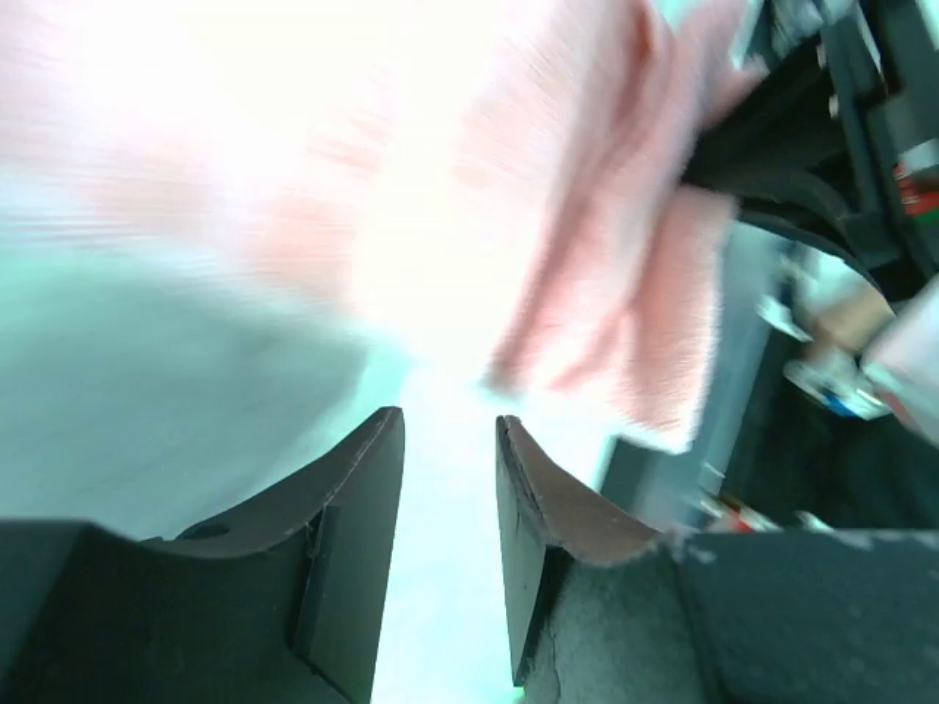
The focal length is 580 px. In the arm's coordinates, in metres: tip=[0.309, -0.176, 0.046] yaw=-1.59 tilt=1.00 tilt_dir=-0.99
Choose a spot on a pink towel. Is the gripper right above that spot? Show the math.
Pink towel: at (646, 294)
Going straight down, the gripper lands at: (360, 389)
Error right in the picture ≈ 0.154 m
Error up in the picture ≈ -0.001 m
Picture right, in the arm's axes = (cos(yaw), sin(yaw)) = (cos(-1.59), sin(-1.59)) = (-0.019, -1.000)
Picture up, in the arm's axes = (-sin(yaw), cos(yaw)) = (1.000, -0.019)
Move = error right × picture right + error up × picture up = 0.154 × (-0.019, -1.000) + (-0.001) × (1.000, -0.019) = (-0.004, -0.154) m
New position = tip + move = (0.309, -0.176) + (-0.004, -0.154) = (0.305, -0.330) m
Length of the move = √((-0.004)² + (-0.154)²) = 0.154 m
Lined up (within 0.02 m)? 0.154 ≥ 0.02, so no
